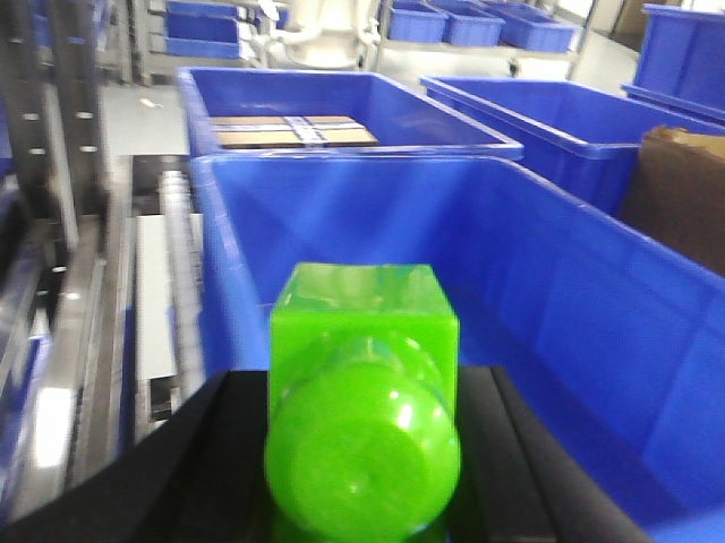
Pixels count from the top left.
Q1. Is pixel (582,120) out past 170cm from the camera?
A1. No.

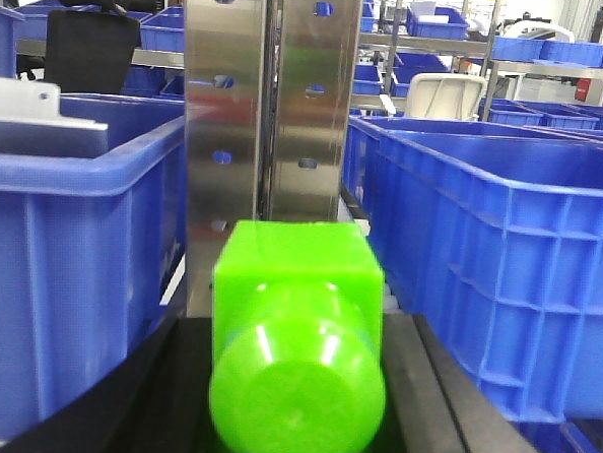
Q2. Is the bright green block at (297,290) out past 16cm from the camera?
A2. No.

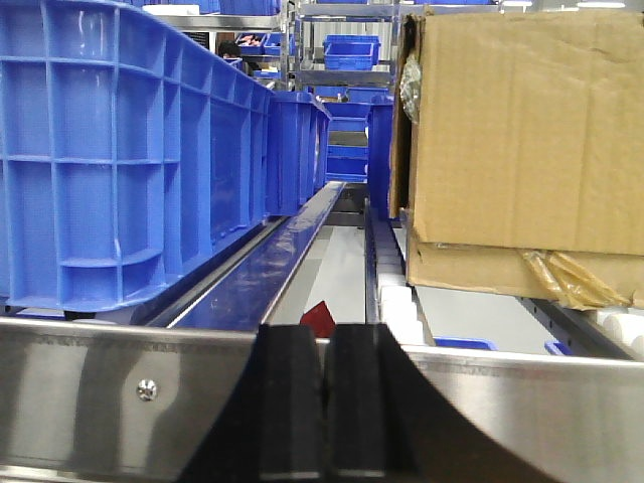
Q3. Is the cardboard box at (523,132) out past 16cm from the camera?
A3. Yes.

